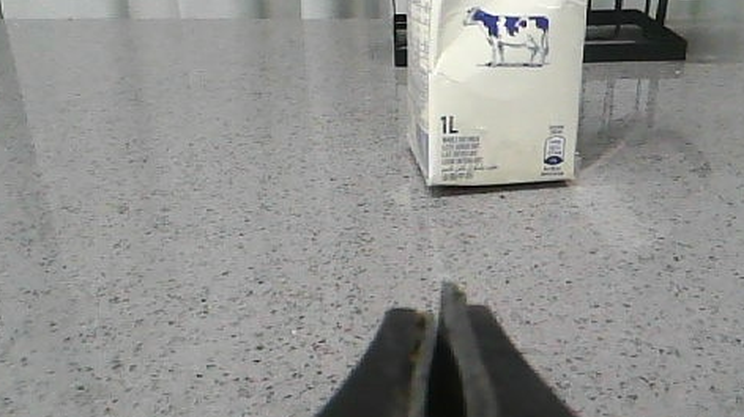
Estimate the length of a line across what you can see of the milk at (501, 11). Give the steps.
Real size ~ 7.9 cm
Endpoints: (409, 11), (585, 11)
Apparent size = 585 - 409 = 176 px
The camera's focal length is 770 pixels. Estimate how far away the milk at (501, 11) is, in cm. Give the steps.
Depth = focal length * real size / apparent size = 770 * 7.9 / 176 = 34.6 cm
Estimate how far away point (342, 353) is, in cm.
25.5
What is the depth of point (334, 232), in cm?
33.6
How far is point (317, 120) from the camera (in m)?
0.473
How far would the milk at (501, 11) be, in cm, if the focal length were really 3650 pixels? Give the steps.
Depth = focal length * real size / apparent size = 3650 * 7.9 / 176 = 163.8 cm
